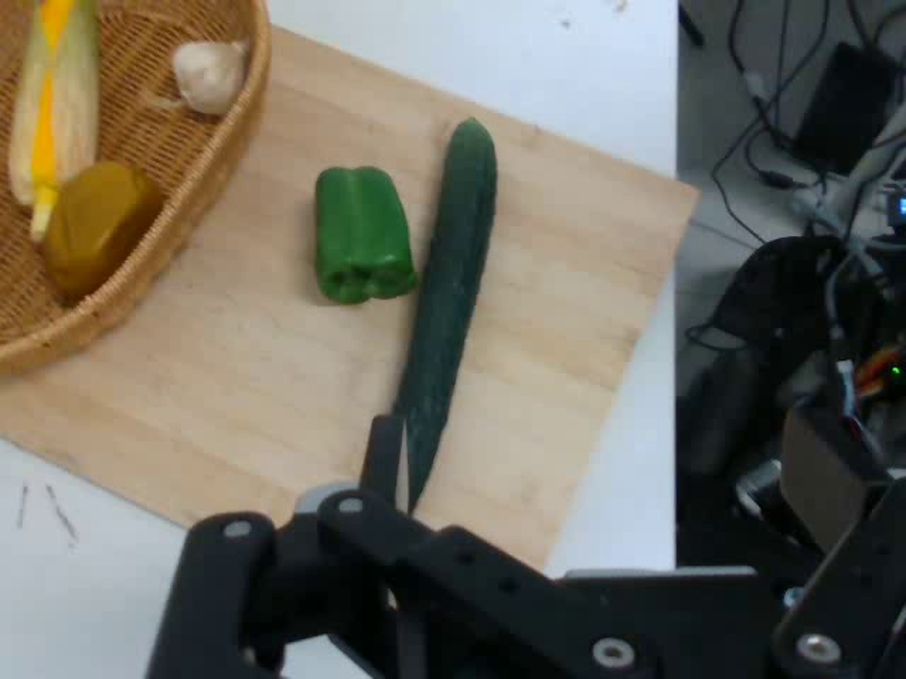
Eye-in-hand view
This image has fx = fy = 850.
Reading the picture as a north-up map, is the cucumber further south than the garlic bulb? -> yes
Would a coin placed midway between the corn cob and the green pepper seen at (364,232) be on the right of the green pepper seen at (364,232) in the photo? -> no
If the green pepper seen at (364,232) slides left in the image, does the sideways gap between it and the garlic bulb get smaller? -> yes
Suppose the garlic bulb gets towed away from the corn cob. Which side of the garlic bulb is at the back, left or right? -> left
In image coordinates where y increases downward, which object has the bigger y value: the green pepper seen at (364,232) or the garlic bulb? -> the green pepper
